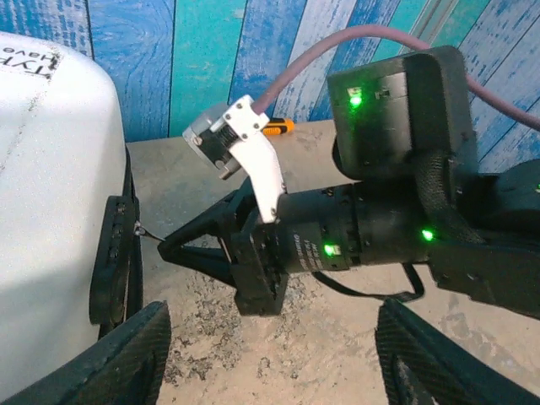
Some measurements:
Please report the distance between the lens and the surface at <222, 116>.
189 millimetres
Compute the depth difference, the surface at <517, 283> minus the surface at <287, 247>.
-73 millimetres
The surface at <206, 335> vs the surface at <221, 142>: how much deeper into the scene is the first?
135 millimetres
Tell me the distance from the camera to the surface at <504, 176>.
183 millimetres
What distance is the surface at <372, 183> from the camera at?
206 millimetres
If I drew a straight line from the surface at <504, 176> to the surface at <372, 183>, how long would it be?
72 millimetres
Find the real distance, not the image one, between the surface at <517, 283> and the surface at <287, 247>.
119 millimetres
